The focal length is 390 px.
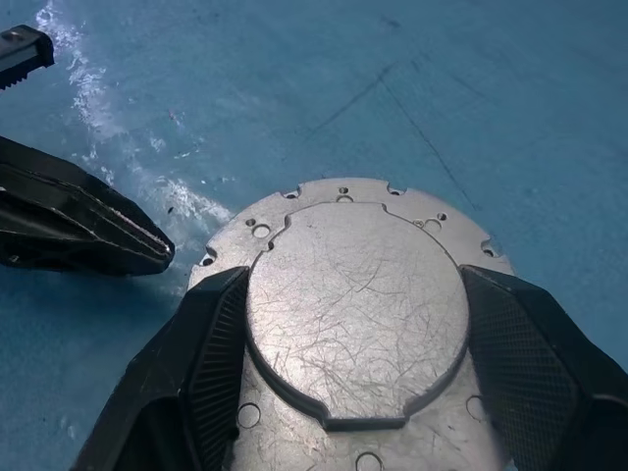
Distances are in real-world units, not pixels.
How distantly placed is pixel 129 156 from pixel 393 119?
128 millimetres

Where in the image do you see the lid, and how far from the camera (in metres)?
(355, 311), 0.096 metres

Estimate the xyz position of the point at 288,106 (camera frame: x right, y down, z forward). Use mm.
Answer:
(-11, -66, 197)

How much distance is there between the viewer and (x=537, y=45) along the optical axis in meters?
0.244

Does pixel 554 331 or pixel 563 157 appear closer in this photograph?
pixel 554 331

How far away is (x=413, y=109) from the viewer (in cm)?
20.2

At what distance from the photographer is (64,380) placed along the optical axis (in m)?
0.118

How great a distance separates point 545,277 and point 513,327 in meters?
0.087

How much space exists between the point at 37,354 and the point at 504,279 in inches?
5.40

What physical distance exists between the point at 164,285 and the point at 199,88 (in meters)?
0.111

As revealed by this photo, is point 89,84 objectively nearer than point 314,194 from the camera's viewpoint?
No

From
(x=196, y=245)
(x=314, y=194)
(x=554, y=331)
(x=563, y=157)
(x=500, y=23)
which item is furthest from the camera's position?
(x=500, y=23)

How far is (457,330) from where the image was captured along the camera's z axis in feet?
0.306

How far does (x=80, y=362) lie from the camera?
0.397 feet

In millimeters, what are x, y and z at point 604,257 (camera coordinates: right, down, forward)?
(119, 8, 156)

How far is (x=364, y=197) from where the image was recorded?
123 mm

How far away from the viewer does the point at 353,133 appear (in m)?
0.189

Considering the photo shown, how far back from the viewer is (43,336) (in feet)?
0.405
